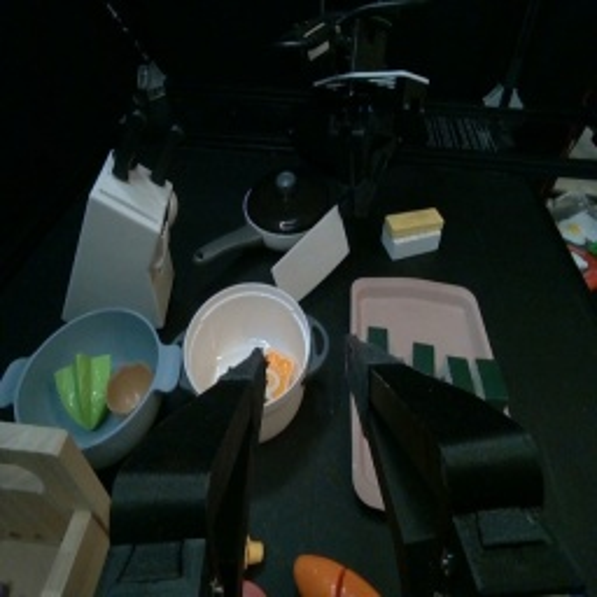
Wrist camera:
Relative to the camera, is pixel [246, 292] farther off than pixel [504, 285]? No
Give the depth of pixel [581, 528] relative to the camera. About 0.292 meters
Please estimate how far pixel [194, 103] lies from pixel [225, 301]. About 0.496 meters
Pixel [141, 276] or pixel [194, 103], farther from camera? Pixel [194, 103]
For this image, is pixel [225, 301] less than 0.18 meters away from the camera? No
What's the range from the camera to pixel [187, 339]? About 0.330 meters
